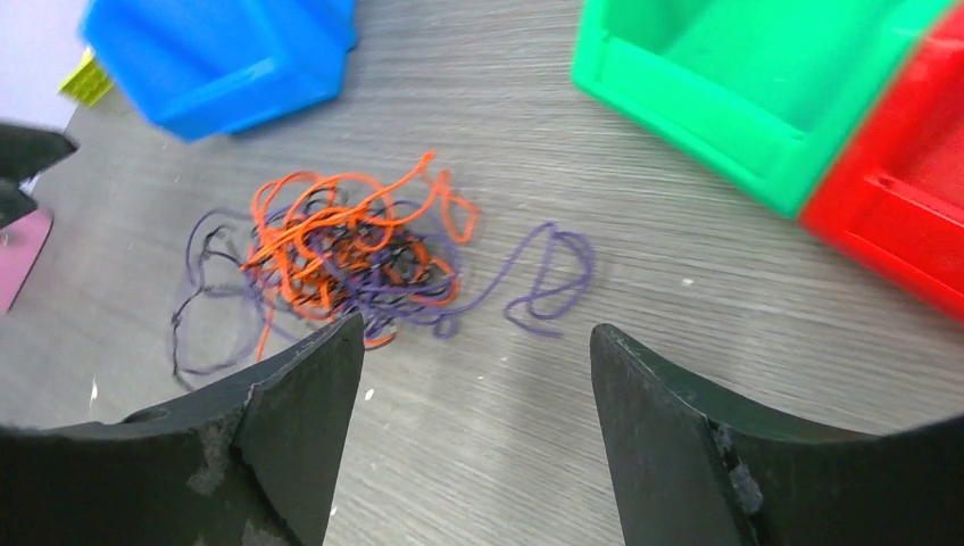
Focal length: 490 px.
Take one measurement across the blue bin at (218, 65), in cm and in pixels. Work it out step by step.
Actual size ≈ 16.6 cm
Edges: (107, 70), (343, 70)
Size in the image = 343 − 107 = 236 px
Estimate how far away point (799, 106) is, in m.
0.212
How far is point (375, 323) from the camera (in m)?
0.265
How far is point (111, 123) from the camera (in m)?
0.534
